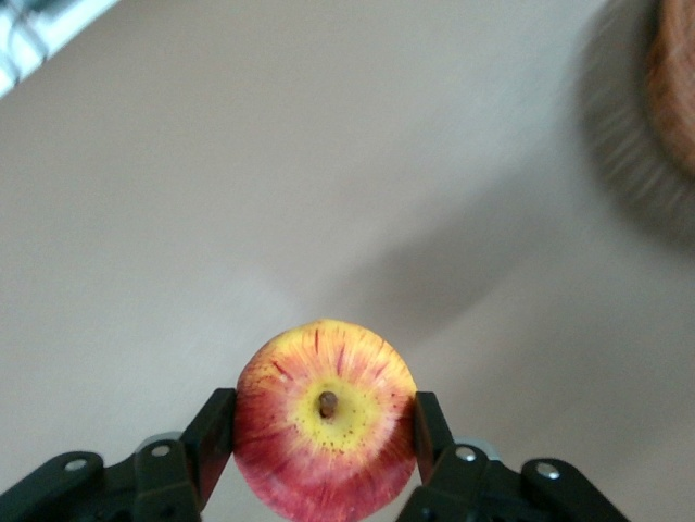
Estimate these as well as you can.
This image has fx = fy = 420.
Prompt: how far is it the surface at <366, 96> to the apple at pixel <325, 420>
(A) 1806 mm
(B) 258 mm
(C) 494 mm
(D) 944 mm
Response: (B) 258 mm

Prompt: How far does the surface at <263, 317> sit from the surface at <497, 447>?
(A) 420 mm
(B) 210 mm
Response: (B) 210 mm

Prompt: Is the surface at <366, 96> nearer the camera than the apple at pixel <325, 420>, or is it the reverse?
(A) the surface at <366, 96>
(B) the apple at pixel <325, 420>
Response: (B) the apple at pixel <325, 420>

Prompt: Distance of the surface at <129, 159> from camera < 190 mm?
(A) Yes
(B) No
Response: (B) No

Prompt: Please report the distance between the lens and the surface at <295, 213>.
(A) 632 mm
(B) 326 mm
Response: (B) 326 mm

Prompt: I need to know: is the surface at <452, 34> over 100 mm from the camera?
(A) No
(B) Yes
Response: (B) Yes

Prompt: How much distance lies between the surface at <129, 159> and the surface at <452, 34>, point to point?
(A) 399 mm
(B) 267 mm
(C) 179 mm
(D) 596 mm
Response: (B) 267 mm

